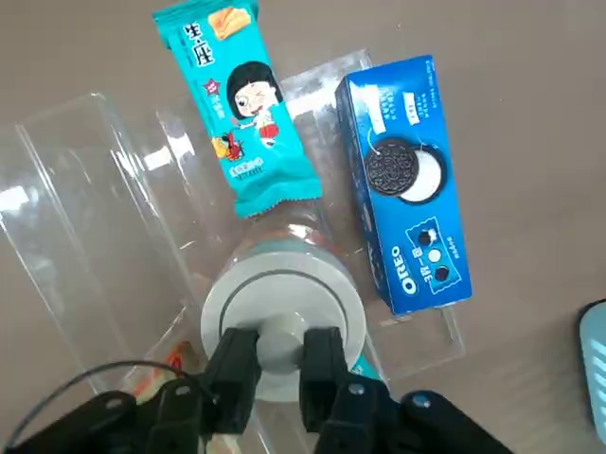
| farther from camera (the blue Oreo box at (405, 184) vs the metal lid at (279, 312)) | blue Oreo box |
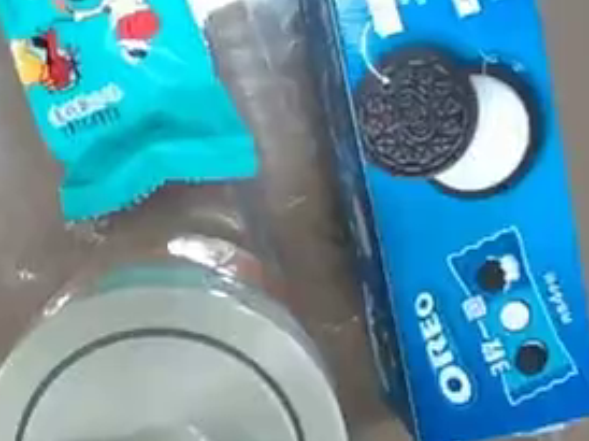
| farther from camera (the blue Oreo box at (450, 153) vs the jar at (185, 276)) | blue Oreo box |
